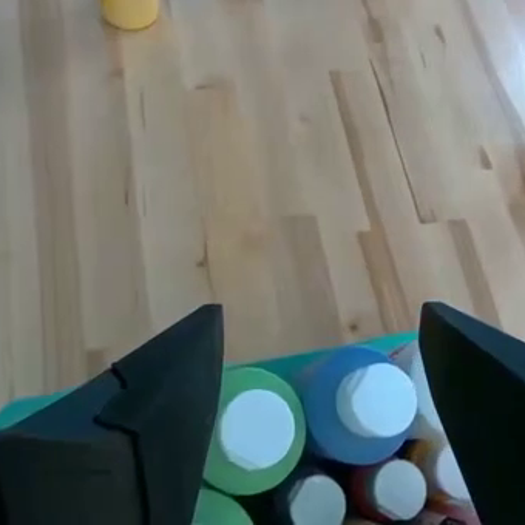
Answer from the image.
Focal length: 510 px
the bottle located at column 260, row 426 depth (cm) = 17.8
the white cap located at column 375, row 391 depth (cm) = 19.1
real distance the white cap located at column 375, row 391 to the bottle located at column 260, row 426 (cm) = 4.6
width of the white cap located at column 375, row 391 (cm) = 3.0
